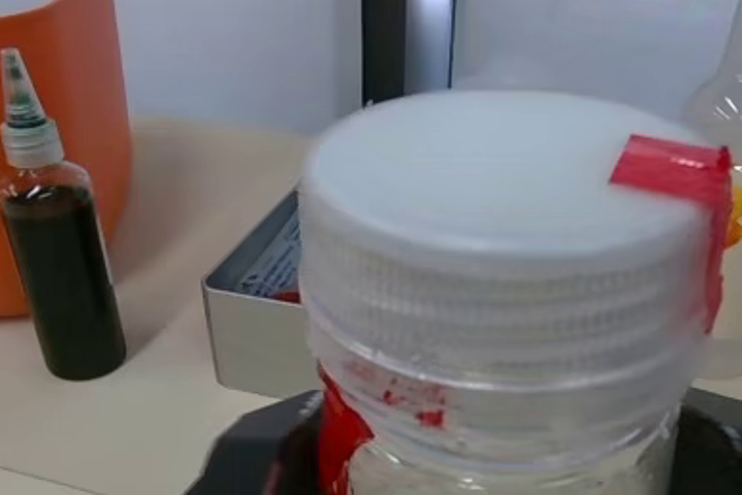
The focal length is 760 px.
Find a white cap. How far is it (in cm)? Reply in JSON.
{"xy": [498, 287], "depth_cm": 6.2}
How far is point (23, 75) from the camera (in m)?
0.30
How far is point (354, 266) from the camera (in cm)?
6.6
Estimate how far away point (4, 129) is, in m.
0.30
